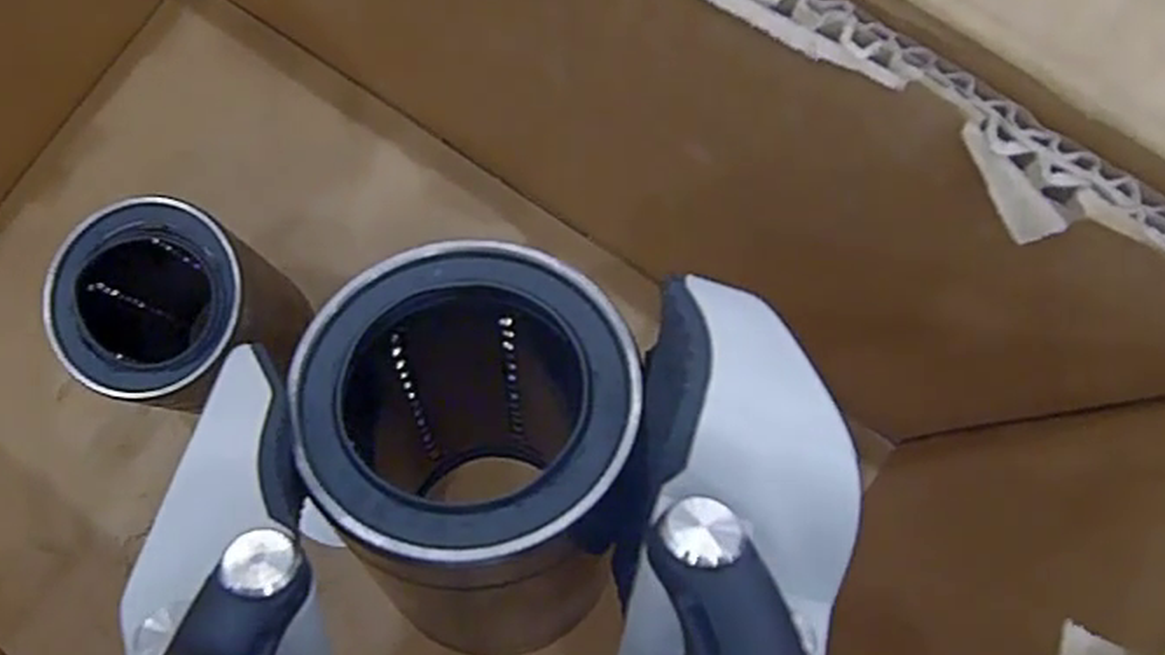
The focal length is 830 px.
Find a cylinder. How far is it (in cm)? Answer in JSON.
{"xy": [463, 395], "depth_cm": 14.7}
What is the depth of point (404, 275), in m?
0.12
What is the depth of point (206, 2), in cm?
28.9
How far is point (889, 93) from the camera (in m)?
0.12
